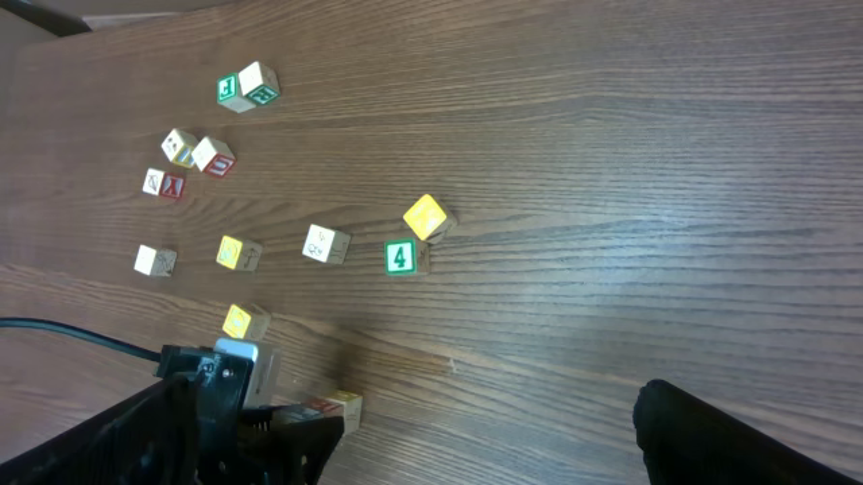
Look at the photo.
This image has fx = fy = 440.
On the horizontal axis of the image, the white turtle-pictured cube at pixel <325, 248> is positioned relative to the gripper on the left.
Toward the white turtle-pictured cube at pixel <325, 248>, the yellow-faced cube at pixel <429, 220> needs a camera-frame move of 0.097m left, 0.025m down and 0.041m forward.
